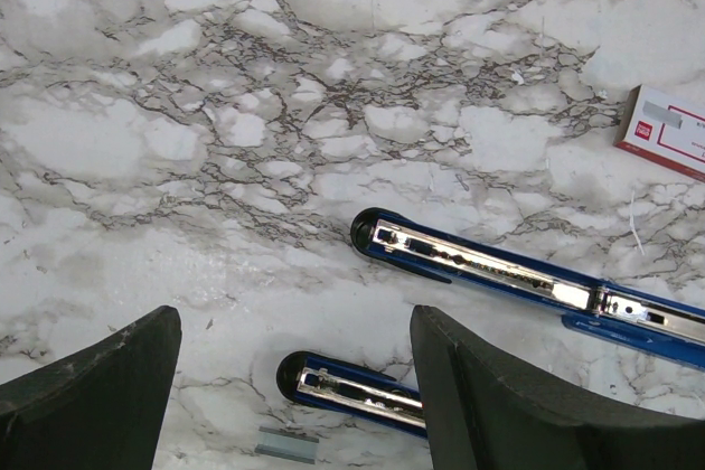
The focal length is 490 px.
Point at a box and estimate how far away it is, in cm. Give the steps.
Pixel: (674, 132)
Edges: (666, 165), (691, 103)
Apparent size = √((691 - 666)² + (165 - 103)²) = 67 px
Actual size ≈ 4.2 cm
Distance = focal length × actual size / apparent size = 490 × 4.2 / 67 = 30.7 cm
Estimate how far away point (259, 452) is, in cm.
27.3
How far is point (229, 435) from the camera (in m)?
0.275
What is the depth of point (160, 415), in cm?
12.6
